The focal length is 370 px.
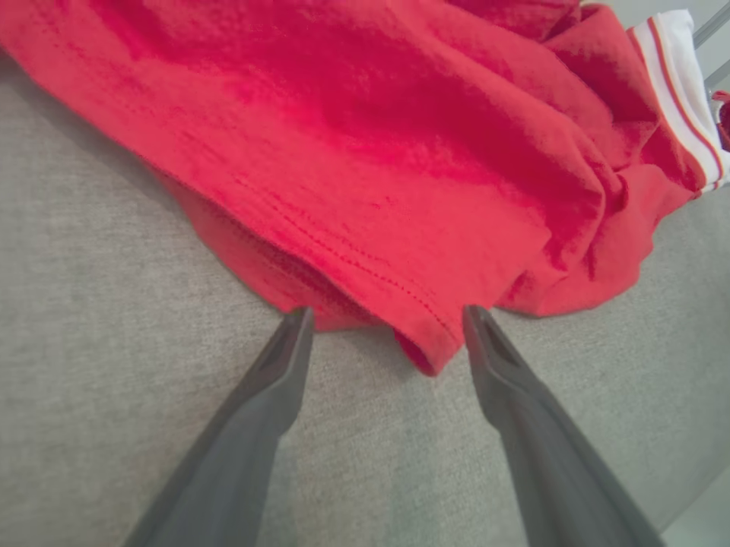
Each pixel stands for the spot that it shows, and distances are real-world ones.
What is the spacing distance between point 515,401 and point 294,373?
47mm

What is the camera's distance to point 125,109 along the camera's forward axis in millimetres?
110

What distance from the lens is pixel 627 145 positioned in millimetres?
186

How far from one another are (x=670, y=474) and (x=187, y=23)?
0.886ft

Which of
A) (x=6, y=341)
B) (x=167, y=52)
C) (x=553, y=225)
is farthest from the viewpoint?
(x=553, y=225)

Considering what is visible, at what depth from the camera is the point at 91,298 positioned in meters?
0.11

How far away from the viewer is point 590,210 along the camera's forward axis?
15.3 cm

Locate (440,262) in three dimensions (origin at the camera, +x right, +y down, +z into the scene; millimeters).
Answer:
(26, -4, 127)

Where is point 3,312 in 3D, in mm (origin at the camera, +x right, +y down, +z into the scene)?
(-93, 10, 99)

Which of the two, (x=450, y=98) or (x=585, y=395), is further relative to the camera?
(x=585, y=395)

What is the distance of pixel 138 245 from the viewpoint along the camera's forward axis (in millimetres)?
118

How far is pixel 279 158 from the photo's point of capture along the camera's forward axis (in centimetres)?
12.3

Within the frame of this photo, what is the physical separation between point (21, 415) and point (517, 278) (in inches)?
6.30

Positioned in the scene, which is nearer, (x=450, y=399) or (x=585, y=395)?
(x=450, y=399)

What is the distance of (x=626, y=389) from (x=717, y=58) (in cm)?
125.4

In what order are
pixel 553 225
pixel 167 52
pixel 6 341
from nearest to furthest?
pixel 6 341
pixel 167 52
pixel 553 225

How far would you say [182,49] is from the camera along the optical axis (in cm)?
12.1

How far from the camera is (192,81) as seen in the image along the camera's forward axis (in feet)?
0.40

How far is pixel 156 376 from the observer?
0.347 feet

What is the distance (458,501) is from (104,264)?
136 millimetres

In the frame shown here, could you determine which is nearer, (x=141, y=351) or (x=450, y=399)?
(x=141, y=351)

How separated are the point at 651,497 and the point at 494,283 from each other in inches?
5.14

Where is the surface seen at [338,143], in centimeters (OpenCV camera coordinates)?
(-0.9, -4.6, 13.7)
